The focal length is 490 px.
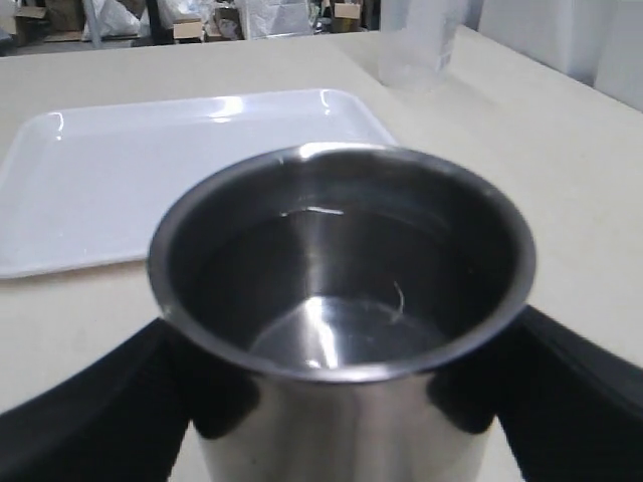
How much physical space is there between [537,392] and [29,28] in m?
3.874

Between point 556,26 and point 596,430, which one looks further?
point 556,26

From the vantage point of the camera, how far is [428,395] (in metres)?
0.078

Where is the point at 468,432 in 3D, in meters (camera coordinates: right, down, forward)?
(0.028, 0.040, 0.094)

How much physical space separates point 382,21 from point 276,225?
39.6cm

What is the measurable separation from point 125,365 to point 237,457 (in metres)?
0.026

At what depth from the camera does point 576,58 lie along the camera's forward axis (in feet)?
1.743

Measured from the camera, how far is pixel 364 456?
8.2 centimetres

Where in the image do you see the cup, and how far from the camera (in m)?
(342, 423), 0.077 m

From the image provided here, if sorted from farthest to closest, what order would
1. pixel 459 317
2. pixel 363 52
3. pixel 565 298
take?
pixel 363 52
pixel 565 298
pixel 459 317

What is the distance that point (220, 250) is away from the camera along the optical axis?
12.7 cm

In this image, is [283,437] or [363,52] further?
[363,52]

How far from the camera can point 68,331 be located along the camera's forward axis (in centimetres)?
23.0

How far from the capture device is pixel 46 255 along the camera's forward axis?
0.270 m

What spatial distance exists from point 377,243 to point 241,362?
0.238 ft

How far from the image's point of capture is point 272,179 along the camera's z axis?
132mm

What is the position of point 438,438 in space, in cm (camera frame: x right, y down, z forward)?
(2.0, 3.8, 8.6)

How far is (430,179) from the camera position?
0.415 ft
